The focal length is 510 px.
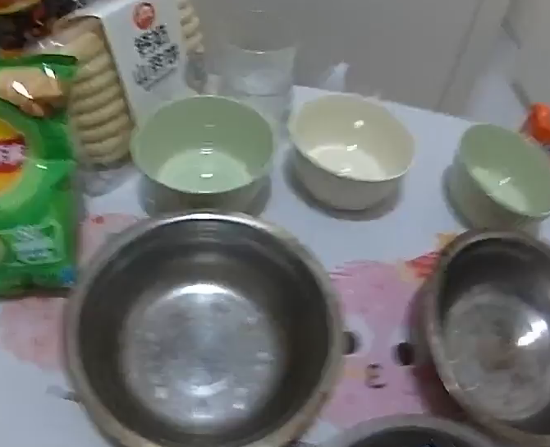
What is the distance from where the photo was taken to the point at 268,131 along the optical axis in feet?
1.40

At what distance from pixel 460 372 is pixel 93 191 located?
35.0 centimetres

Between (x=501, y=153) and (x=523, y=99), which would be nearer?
(x=501, y=153)

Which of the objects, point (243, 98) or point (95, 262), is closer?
point (95, 262)

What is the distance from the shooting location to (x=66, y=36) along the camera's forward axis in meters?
0.35

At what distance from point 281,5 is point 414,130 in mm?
665

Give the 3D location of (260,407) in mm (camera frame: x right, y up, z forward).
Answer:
(-8, -129, 342)

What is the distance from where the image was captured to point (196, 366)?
353mm

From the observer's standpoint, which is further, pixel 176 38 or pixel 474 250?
pixel 176 38

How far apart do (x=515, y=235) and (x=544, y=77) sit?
5.751ft

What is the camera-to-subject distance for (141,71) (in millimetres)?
412

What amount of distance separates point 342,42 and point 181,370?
975 mm

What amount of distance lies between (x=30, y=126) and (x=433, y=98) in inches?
43.55

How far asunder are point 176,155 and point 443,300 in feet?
0.87

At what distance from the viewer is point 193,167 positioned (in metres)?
0.46

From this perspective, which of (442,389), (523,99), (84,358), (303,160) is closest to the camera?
(84,358)

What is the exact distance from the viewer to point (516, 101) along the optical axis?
191.6 cm

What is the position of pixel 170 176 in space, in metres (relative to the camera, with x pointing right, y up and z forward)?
(-0.093, 0.044, 0.450)

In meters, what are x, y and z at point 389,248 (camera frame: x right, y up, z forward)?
(0.101, -0.020, 0.439)

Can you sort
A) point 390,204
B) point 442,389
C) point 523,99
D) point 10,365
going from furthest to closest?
1. point 523,99
2. point 390,204
3. point 442,389
4. point 10,365

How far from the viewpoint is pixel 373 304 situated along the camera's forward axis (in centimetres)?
40.4

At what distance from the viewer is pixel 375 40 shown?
1.12m

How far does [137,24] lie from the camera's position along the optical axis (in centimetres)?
38.8
